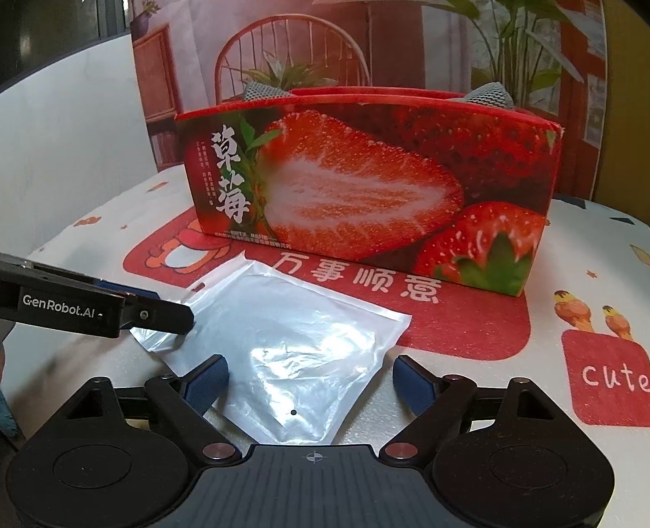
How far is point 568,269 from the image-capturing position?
0.721 feet

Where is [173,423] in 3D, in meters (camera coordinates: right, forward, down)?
(-0.036, 0.061, 0.038)

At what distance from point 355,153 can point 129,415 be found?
0.187 metres

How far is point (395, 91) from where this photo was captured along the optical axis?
1.137 ft

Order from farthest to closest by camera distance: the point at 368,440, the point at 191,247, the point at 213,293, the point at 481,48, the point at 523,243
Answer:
1. the point at 481,48
2. the point at 191,247
3. the point at 213,293
4. the point at 523,243
5. the point at 368,440

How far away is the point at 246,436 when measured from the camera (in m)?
0.116

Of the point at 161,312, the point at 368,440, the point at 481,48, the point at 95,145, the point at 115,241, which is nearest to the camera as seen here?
the point at 368,440

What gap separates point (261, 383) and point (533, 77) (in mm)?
652

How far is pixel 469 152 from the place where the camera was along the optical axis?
0.162 metres

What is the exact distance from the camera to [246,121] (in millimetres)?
212

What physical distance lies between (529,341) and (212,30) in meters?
0.867

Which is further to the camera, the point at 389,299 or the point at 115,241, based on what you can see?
the point at 115,241

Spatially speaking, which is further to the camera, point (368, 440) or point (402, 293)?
point (402, 293)

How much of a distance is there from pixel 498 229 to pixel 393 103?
102mm

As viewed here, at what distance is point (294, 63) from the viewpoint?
1.915 ft

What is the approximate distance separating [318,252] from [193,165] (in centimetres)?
14.2

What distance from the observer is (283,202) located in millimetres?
241

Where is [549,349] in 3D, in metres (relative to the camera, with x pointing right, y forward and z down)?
(0.143, 0.154, 0.051)

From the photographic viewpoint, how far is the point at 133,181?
1.011 metres

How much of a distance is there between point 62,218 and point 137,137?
429 millimetres

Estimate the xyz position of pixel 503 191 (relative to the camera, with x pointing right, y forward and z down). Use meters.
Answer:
(0.109, 0.164, -0.046)

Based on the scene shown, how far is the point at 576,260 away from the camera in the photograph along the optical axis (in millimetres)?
230

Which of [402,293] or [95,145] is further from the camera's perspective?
[95,145]
